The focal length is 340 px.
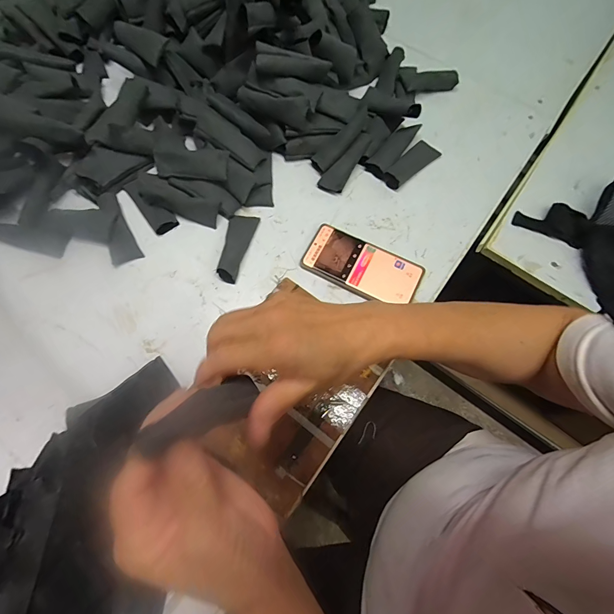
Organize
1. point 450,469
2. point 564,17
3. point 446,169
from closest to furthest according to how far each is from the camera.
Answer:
point 450,469 < point 446,169 < point 564,17

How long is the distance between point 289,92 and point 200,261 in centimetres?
26.8

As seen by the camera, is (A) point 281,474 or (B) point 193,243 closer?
(A) point 281,474

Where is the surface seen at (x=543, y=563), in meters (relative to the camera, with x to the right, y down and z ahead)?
(0.144, 0.156, 0.206)

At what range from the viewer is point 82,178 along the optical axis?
48.3 cm

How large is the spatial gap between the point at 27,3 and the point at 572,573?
3.242 feet

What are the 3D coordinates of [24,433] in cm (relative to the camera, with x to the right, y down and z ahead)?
(-33.8, 15.1, 40.6)

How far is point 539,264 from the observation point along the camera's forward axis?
47.8cm

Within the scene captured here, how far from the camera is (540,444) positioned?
1.003m

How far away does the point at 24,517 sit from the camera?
361 millimetres

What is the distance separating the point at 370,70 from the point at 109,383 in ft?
2.097

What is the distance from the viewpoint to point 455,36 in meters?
0.802

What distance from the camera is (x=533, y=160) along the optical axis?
1.784 feet

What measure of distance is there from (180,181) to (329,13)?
1.202 feet

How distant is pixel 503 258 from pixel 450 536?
36.2 centimetres

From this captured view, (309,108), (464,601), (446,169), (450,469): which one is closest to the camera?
(464,601)

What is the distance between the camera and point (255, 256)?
0.484 metres

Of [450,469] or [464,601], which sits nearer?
[464,601]

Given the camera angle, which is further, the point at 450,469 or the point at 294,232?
the point at 294,232

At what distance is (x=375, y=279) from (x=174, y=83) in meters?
0.438

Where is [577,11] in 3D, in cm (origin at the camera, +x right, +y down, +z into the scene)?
(52.1, -56.7, 64.6)

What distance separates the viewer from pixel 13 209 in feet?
1.628

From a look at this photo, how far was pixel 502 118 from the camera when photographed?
21.59 inches
